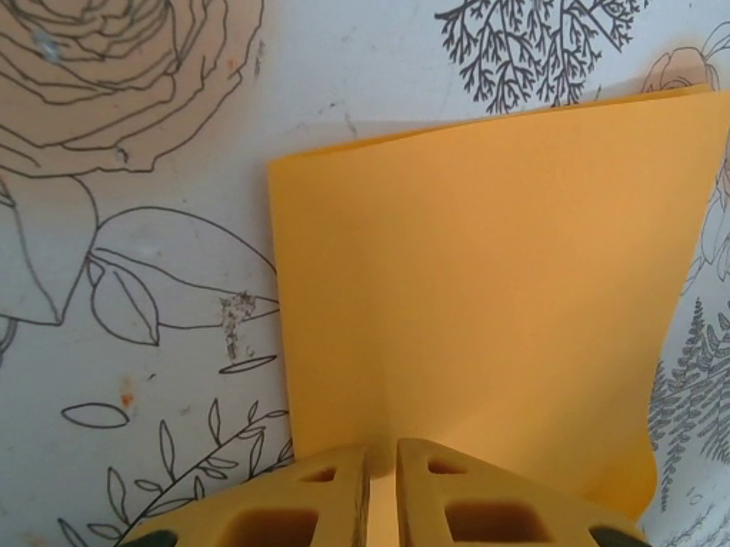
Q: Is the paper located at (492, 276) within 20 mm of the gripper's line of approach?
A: No
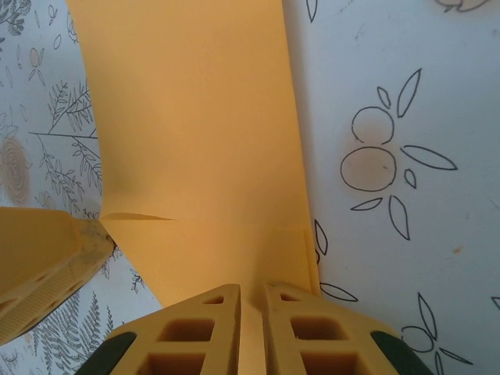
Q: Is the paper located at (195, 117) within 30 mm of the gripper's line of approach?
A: No
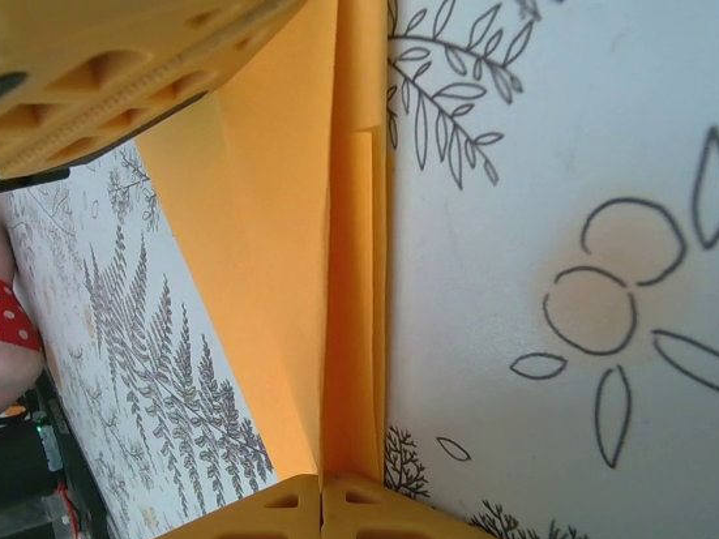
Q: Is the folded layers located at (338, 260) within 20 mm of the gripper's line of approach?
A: No
